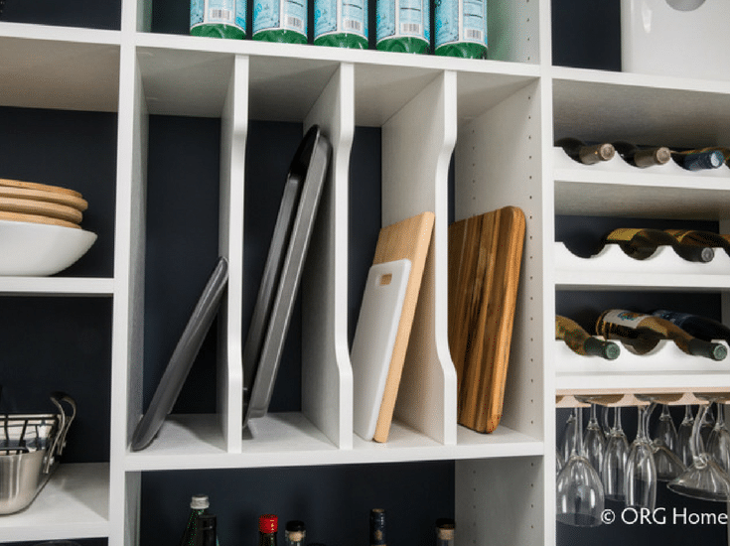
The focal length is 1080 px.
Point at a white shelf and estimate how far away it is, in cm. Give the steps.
Pixel: (312, 446)
Opposite edges: (127, 455), (541, 446)
Size in the image = sqrt((541 - 127)^2 + (455 - 446)^2) = 414 px
True size: about 57.7 cm
Depth = focal length * true size / size in the image = 1080 * 57.7 / 414 = 150.5 cm
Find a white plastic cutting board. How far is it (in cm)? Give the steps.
Pixel: (375, 341)
Opposite edges: (360, 434), (391, 261)
Size in the image = sqrt((391 - 360)^2 + (434 - 261)^2) = 176 px
True size: about 25.8 cm
Depth = focal length * true size / size in the image = 1080 * 25.8 / 176 = 158.3 cm
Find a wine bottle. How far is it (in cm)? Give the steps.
Pixel: (655, 240)
Opposite edges: (606, 235), (714, 254)
Size in the image = sqrt((714 - 606)^2 + (254 - 235)^2) = 110 px
True size: about 18.6 cm
Depth = focal length * true size / size in the image = 1080 * 18.6 / 110 = 182.6 cm
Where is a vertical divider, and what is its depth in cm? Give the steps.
Pixel: (232, 252)
Opposite edges: (229, 452), (238, 56)
Size in the image = sqrt((238 - 229)^2 + (452 - 56)^2) = 396 px
True size: about 54.0 cm
Depth = focal length * true size / size in the image = 1080 * 54.0 / 396 = 147.3 cm
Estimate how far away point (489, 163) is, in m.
1.75
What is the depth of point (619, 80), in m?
1.58
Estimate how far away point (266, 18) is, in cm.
153.1
